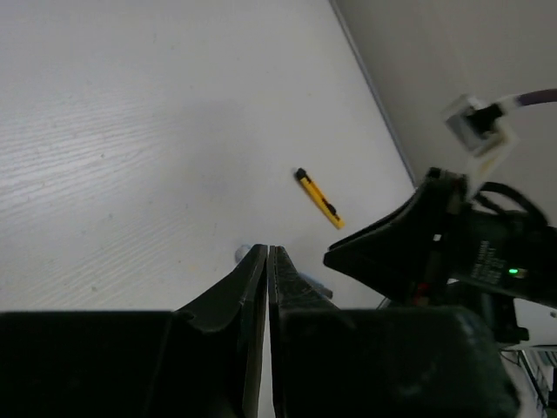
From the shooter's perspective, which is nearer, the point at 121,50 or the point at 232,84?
the point at 121,50

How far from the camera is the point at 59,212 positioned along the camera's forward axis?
248 millimetres

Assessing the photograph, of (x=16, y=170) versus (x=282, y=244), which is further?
(x=282, y=244)

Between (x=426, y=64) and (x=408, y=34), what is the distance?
62mm

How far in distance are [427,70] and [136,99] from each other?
524 mm

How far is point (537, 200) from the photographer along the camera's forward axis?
589mm

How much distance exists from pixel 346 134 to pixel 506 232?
1.091 ft

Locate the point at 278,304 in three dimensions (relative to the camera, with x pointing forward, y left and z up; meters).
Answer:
(0.081, 0.001, -0.022)

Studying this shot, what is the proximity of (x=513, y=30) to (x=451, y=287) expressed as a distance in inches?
16.27

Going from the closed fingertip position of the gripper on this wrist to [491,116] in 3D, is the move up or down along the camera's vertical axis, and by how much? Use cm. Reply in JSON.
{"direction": "up", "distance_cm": 8.0}

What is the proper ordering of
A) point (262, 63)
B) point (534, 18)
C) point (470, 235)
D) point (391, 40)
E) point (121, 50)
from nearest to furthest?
point (470, 235) → point (121, 50) → point (262, 63) → point (534, 18) → point (391, 40)

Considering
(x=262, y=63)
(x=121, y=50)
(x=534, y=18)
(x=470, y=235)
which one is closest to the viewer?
(x=470, y=235)

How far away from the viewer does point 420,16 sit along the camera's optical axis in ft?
1.918

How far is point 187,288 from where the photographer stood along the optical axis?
30.0 cm

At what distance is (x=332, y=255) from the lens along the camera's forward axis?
30.5cm

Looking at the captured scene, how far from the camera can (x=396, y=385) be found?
3.0 centimetres

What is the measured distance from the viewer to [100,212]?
0.267m

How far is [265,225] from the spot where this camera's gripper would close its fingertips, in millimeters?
226

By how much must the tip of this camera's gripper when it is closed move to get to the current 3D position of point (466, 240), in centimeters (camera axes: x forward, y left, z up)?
(8.8, -13.6, -0.3)

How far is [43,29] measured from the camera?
27.1 centimetres

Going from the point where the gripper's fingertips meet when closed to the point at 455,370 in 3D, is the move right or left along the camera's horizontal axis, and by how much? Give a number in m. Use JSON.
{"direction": "right", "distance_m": 0.022}

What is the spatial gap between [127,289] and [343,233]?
11.31 inches

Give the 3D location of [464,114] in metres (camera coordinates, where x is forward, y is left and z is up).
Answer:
(0.227, -0.123, 0.067)

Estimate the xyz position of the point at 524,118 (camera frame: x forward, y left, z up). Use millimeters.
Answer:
(555, -401, 156)

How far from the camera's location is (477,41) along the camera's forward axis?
21.67 inches

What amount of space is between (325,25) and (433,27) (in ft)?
0.624
